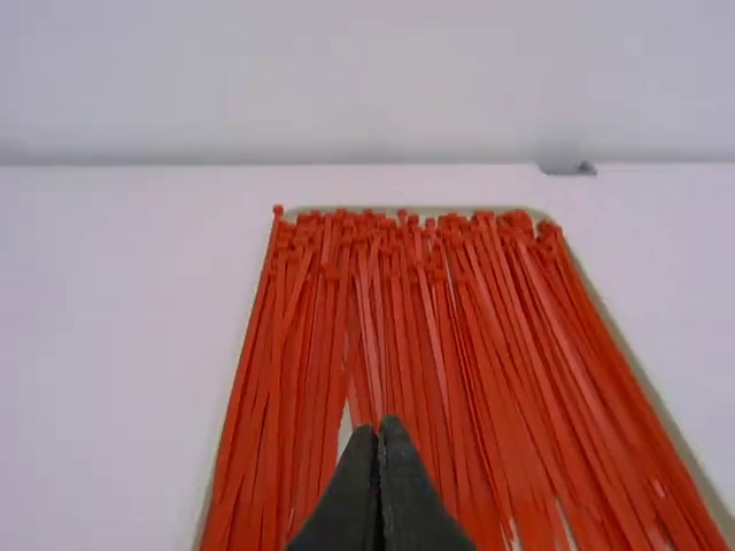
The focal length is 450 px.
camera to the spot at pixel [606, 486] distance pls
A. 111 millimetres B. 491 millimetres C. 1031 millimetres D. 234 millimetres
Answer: D
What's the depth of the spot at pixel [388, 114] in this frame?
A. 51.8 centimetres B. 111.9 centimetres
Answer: A
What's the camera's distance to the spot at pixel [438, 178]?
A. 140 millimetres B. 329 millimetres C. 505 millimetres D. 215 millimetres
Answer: C
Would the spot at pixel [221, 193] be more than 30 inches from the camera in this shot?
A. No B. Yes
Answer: A
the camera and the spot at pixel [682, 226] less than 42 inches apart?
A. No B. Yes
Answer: B
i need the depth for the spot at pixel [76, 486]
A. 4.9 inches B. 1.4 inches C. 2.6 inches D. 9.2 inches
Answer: D
